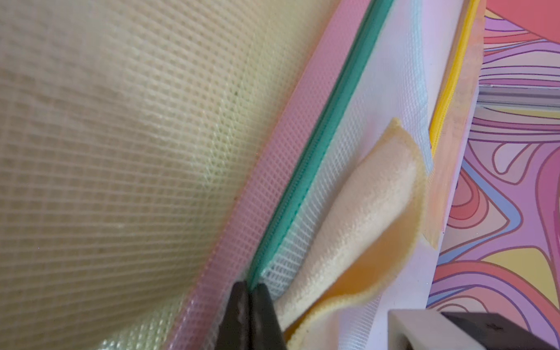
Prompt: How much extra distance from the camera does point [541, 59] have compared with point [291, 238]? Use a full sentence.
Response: In this image, point [541, 59] is behind point [291, 238] by roughly 446 mm.

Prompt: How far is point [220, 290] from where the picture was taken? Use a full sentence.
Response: The range from the camera to point [220, 290] is 104 mm.

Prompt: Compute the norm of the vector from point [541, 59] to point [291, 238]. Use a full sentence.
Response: The 3D distance between point [541, 59] and point [291, 238] comes to 692 mm.

